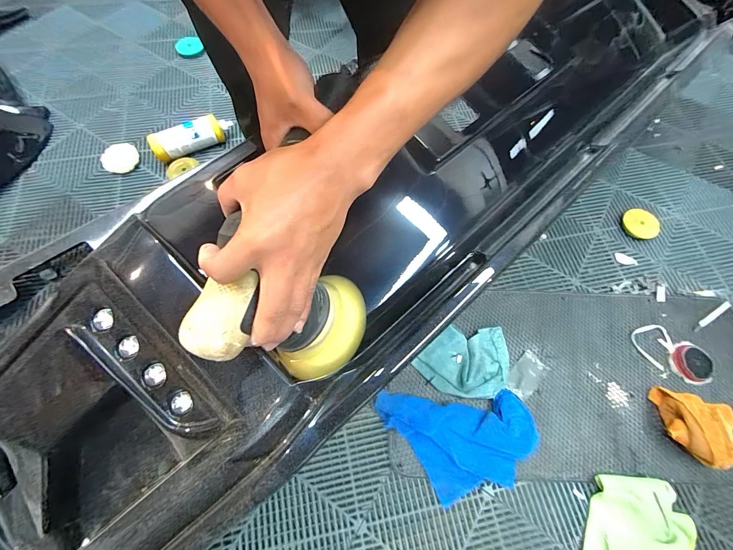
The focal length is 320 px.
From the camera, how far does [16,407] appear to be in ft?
1.273

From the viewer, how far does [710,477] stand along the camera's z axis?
2.263 ft

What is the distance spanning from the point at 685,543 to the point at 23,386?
116.1 centimetres

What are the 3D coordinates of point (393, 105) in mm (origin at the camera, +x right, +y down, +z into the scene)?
(20, -125, 234)

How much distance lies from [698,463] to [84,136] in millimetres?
1869

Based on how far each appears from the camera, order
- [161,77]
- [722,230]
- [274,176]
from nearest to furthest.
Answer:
[274,176] → [722,230] → [161,77]

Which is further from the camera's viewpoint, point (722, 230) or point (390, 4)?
point (722, 230)

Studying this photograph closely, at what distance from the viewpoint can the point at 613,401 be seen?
29.72 inches

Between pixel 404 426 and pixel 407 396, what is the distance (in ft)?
0.209

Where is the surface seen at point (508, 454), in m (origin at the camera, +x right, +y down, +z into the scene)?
(0.302, 0.382, 0.678)

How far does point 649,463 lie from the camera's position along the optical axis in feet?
2.296

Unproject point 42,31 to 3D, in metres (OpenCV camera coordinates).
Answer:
(-1.163, -0.875, 1.145)

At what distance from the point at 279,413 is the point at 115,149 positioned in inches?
42.89

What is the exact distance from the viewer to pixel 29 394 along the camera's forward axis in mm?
384

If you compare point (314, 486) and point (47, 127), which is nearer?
point (314, 486)

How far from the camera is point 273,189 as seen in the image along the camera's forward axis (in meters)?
0.223

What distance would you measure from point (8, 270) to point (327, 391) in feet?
3.171

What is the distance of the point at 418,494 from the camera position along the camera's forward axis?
2.238ft

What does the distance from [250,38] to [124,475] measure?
0.549m

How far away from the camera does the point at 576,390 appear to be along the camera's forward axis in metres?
0.763

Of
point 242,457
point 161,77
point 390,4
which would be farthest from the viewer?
point 161,77

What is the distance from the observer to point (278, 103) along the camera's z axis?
0.290 m

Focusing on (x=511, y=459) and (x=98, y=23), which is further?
(x=98, y=23)
